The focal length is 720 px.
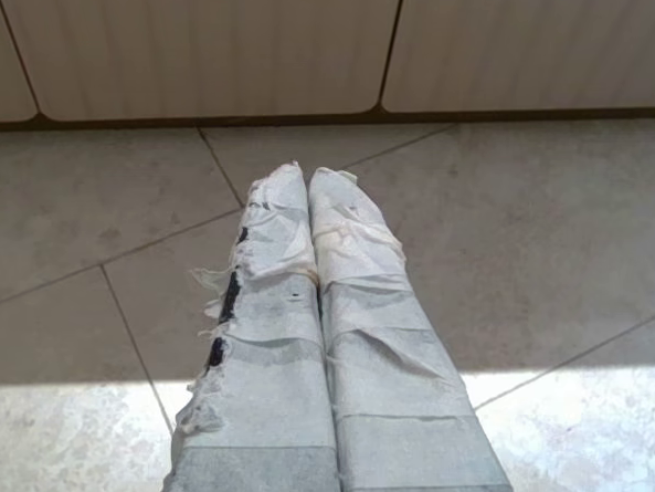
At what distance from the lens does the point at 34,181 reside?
0.902 metres

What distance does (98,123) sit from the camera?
962 millimetres

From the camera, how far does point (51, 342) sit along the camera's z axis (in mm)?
788

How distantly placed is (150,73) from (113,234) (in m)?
0.203

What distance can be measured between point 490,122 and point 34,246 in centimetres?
63.4

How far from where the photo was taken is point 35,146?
0.934 meters

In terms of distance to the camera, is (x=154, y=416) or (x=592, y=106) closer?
(x=154, y=416)

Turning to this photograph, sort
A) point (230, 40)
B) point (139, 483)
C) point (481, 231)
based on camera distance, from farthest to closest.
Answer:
point (481, 231) → point (230, 40) → point (139, 483)

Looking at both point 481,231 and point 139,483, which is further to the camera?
point 481,231

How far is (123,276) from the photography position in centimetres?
84.3

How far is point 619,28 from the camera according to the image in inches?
34.04

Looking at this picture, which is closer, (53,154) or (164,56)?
(164,56)

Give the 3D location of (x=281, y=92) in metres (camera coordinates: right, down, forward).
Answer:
(-0.061, -0.192, 0.898)

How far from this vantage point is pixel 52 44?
784 millimetres

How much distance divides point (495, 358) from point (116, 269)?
1.484ft

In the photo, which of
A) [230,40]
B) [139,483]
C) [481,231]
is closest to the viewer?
[139,483]

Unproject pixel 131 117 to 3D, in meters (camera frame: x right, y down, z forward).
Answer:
(-0.255, -0.166, 0.908)

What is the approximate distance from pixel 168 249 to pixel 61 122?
224 millimetres

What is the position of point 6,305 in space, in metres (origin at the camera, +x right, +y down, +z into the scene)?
(-0.378, 0.071, 0.807)

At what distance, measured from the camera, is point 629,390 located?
826mm

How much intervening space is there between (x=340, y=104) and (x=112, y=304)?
0.383 metres

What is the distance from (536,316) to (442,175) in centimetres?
22.3

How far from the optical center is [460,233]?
3.021 feet
